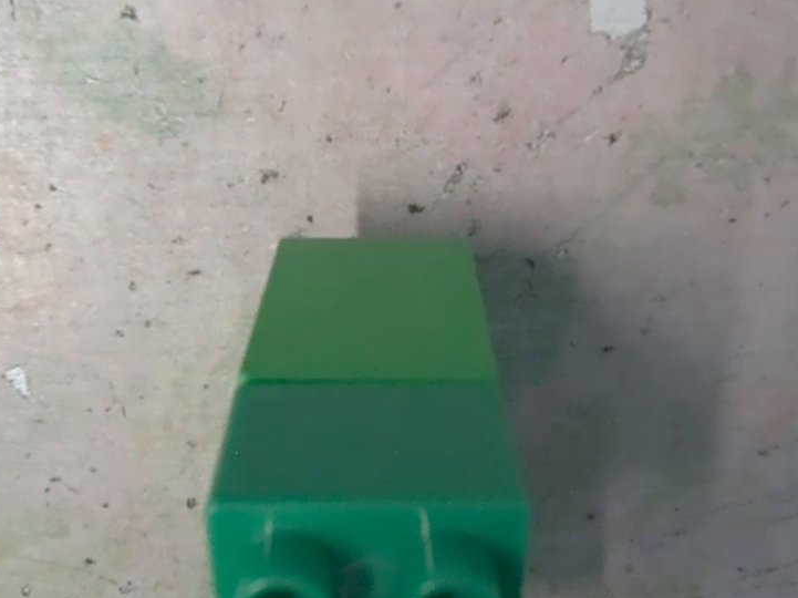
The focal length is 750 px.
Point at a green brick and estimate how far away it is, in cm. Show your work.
Pixel: (364, 509)
Edges: (210, 549), (525, 549)
Apparent size = 525 − 210 = 315 px
Real size ≈ 3.2 cm
Distance from the camera = focal length × real size ÷ apparent size = 750 × 3.2 ÷ 315 = 7.6 cm
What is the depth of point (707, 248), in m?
0.143
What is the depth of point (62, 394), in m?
0.160
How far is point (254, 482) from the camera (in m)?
0.077
